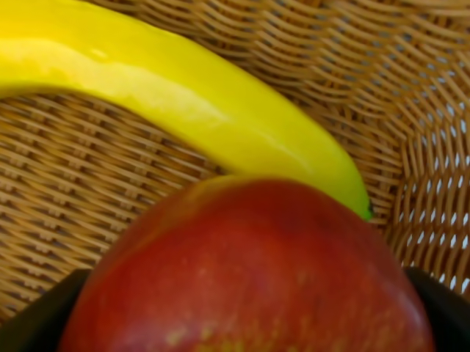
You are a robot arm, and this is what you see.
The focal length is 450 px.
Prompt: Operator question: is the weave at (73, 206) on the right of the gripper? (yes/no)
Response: no

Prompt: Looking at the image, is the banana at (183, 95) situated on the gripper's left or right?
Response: left

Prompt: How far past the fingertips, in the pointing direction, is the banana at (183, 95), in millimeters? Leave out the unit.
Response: 49

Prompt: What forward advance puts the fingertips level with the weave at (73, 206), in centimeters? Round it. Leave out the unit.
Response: 7

